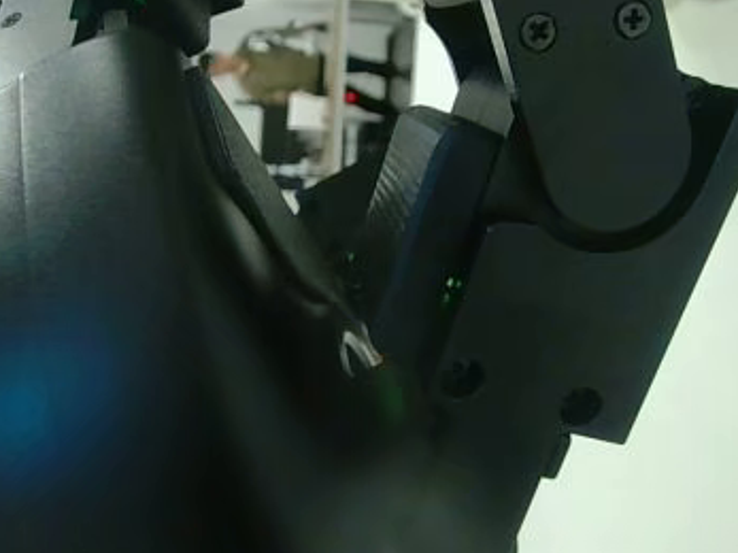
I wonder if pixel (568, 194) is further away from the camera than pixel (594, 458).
no
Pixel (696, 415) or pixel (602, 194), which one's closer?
pixel (602, 194)
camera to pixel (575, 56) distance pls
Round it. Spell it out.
seven centimetres
